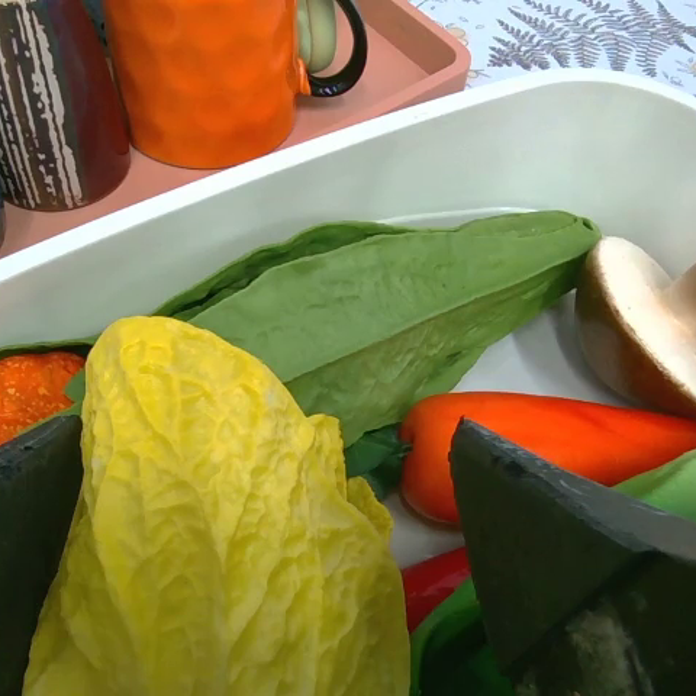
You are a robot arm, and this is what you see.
Prompt: A vertical line starts at the photo's centre and slides sideways. To cross the orange mug before reaching a side edge, which way should it slide, left or right?
Response: Left.

Prompt: If the camera had to dodge the orange mug, which way should it dodge, right or left?
Response: Right.

